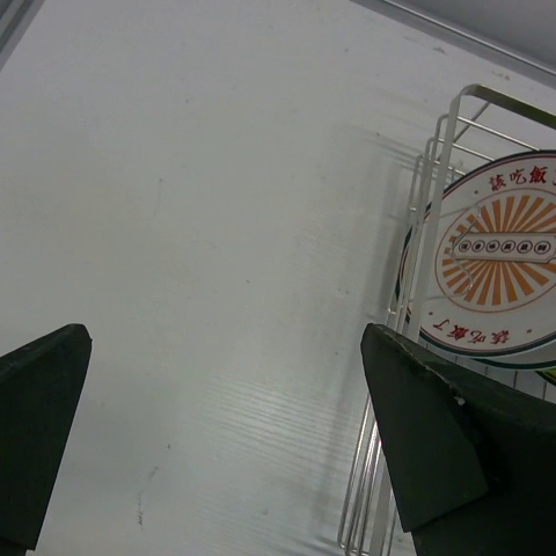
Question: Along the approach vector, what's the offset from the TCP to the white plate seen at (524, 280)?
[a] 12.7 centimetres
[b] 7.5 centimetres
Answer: a

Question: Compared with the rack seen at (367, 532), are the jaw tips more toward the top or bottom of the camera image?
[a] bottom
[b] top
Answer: b

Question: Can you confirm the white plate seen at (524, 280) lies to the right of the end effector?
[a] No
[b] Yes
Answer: b

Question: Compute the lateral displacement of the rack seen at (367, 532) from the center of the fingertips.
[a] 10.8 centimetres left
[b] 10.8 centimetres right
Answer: b

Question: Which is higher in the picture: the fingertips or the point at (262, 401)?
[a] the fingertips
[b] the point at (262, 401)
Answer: a

